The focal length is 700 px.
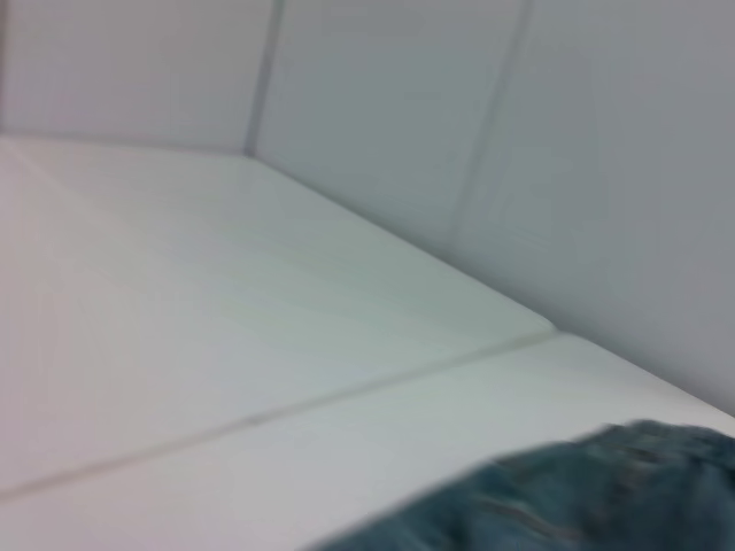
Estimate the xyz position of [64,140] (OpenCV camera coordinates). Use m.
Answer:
(-0.387, -0.183, 0.928)

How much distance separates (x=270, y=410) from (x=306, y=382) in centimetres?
5.3

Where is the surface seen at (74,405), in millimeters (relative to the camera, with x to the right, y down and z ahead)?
(-169, 75, 418)

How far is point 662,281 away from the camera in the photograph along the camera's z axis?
0.748 meters

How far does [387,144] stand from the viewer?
0.964m

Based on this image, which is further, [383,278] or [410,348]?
[383,278]

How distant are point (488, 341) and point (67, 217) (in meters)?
0.432

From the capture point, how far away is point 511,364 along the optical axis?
665mm

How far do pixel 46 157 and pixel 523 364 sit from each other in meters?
0.602

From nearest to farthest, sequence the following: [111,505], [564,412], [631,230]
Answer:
[111,505], [564,412], [631,230]

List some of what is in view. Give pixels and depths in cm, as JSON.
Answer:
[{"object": "tiled wall", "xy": [517, 138], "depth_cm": 83.5}]

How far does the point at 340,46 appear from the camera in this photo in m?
0.993

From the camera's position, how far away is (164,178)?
35.73 inches

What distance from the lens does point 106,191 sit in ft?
2.601

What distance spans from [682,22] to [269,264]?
1.578 feet

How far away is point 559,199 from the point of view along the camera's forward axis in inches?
31.90

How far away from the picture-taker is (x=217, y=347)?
0.532 metres
